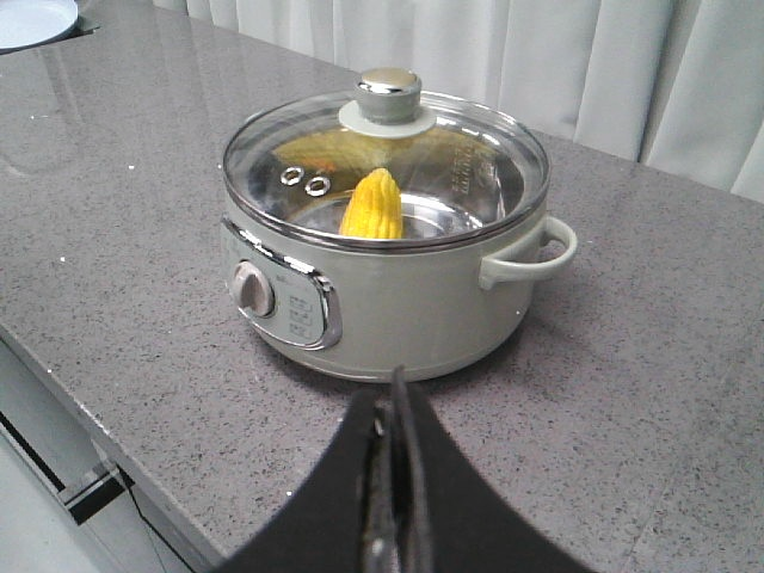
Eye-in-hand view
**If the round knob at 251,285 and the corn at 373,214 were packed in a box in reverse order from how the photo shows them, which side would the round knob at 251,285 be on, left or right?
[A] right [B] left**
A

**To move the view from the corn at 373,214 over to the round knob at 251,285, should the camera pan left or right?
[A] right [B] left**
B

